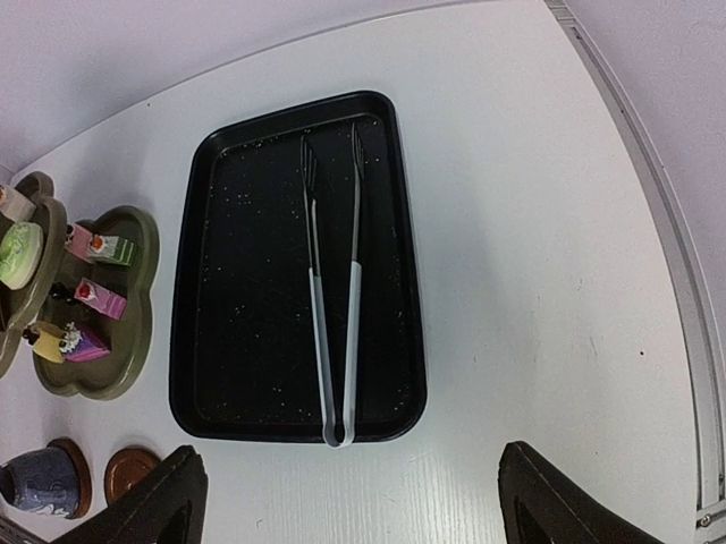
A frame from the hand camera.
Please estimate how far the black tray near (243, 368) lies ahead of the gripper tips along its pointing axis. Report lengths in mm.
213 mm
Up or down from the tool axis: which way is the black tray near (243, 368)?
Down
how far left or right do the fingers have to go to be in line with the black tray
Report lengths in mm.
Left: 102 mm
